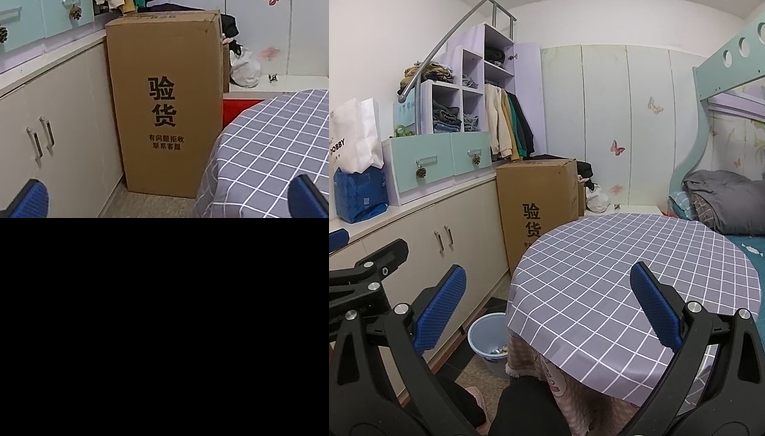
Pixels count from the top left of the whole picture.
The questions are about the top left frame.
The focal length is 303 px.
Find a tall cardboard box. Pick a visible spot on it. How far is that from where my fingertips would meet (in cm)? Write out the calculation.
Where the fingertips would meet: pixel (165, 173), depth: about 13.1 cm
Tall cardboard box: pixel (169, 102), depth: about 123.3 cm
Forward = object depth - fingertip depth = 123.3 - 13.1 = 110.2 cm
Right of the fingertips: about 1.4 cm
Down from the fingertips: about -0.4 cm
Distance = sqrt(forward^2 + right^2 + down^2) = sqrt(110.2^2 + 1.4^2 + (-0.4)^2) = 110.2 cm
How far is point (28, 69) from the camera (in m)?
0.820
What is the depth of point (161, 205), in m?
1.350
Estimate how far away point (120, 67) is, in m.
1.219
